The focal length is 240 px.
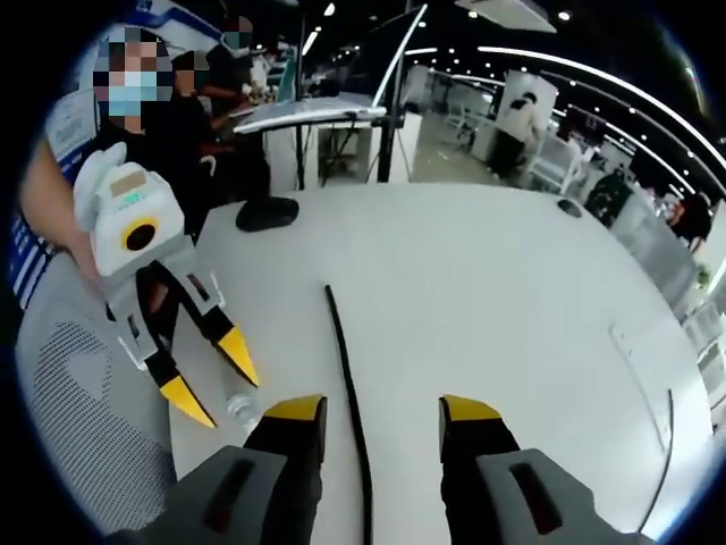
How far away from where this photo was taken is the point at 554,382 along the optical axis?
0.192 m

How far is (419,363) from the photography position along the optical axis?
20.6 cm

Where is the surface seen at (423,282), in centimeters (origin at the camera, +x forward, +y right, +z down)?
(27.8, 5.8, 0.0)

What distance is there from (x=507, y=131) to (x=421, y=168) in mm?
1380

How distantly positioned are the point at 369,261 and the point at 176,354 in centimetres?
24.9

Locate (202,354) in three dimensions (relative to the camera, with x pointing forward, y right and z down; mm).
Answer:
(183, -167, 71)

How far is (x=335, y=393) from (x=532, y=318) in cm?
24.7

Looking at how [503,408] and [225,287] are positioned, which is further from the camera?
[225,287]

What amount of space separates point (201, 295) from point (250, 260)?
0.133 m

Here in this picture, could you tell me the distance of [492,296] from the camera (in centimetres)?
27.1

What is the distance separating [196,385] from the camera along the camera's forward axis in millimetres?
161

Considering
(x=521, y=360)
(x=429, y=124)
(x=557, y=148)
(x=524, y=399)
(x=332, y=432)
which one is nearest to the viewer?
(x=332, y=432)

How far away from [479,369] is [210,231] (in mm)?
412

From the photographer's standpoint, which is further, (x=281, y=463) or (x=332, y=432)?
(x=332, y=432)

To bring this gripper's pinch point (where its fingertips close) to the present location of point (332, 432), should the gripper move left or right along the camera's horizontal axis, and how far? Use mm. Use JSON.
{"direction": "left", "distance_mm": 36}

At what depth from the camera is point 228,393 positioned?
164 mm

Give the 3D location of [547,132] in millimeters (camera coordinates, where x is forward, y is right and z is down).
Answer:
(1600, 1766, -1522)

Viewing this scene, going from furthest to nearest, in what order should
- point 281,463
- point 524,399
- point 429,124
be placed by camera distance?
point 429,124 > point 524,399 > point 281,463

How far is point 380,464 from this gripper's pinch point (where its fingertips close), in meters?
0.078

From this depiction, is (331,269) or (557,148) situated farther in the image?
(557,148)

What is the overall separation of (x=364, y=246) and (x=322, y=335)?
0.139 metres

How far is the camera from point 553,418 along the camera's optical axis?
16.3 centimetres

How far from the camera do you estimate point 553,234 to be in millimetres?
422

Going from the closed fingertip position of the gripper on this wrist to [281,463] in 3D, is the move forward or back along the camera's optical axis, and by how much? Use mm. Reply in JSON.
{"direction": "back", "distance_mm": 74}

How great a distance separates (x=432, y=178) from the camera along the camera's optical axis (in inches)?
93.27

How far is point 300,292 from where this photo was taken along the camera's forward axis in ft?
0.821

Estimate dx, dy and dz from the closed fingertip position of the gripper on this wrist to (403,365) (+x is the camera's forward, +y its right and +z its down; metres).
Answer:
(0.079, 0.022, 0.012)
